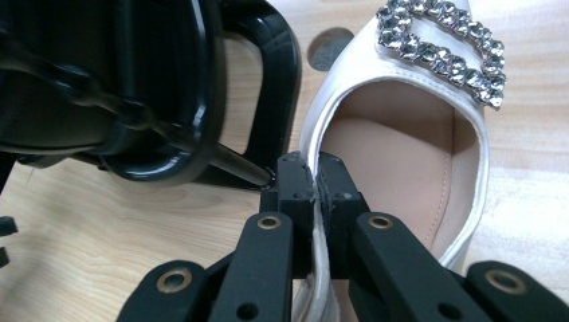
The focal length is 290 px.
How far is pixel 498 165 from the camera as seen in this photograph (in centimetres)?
19.5

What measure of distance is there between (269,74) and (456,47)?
211mm

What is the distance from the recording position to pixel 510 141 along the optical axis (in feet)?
0.643

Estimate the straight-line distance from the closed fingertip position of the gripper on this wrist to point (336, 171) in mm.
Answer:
17

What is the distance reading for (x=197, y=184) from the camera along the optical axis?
0.308 metres

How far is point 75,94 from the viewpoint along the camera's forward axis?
0.122 meters

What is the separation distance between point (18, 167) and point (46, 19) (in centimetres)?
53.2

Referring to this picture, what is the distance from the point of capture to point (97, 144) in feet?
0.547

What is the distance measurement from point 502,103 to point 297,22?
20.9 cm

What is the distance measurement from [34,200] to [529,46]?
2.054 ft

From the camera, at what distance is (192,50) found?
17.4 centimetres

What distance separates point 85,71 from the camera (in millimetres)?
122

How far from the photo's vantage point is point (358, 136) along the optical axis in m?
0.157

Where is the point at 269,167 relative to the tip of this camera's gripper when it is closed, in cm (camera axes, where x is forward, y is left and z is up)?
(14.9, 2.2, 0.1)

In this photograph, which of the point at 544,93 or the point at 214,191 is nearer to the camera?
the point at 544,93

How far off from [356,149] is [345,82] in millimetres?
59

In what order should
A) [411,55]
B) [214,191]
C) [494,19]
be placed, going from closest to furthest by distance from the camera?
[411,55] → [494,19] → [214,191]

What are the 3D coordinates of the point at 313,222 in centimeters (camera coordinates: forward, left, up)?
(8.3, -0.8, -1.8)

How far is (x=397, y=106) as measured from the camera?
146mm

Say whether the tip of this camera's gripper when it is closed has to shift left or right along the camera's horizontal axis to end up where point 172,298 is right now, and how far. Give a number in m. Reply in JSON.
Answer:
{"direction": "left", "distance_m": 0.029}

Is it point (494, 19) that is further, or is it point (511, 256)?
point (494, 19)

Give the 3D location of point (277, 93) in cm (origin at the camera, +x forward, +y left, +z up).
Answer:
(28.3, 0.6, 6.5)

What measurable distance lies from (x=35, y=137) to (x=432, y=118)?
0.620 ft

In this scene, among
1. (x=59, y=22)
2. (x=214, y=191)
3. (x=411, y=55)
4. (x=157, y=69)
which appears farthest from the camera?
(x=214, y=191)

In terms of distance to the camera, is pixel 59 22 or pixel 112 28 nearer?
pixel 59 22

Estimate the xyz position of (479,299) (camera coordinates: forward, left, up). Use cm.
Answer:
(5.4, -3.7, -2.6)

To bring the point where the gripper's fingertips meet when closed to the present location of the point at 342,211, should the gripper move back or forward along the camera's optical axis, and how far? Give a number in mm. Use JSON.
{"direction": "back", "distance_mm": 32}
